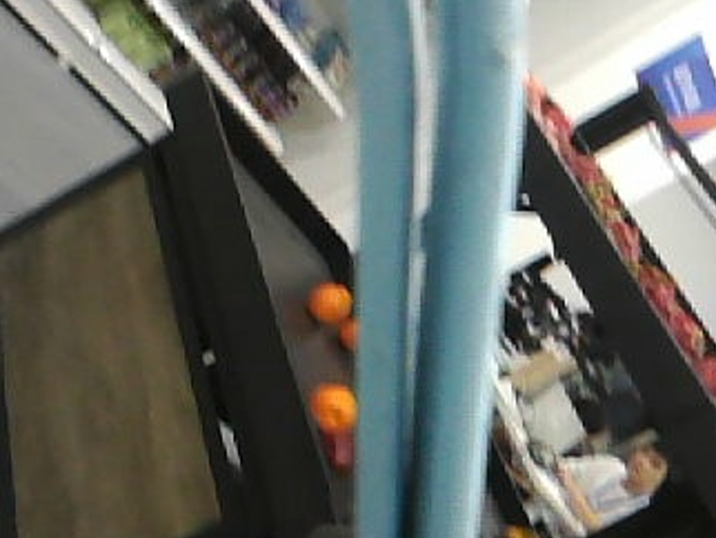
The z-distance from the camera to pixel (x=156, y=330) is 1.80 meters.
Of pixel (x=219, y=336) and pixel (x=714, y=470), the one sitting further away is pixel (x=219, y=336).
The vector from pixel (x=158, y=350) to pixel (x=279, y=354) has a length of 0.31 meters.
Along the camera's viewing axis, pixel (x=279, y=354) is 1.55 meters out.
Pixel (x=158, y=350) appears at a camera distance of 1.78 meters.
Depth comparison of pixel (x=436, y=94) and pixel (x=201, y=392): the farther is pixel (x=201, y=392).
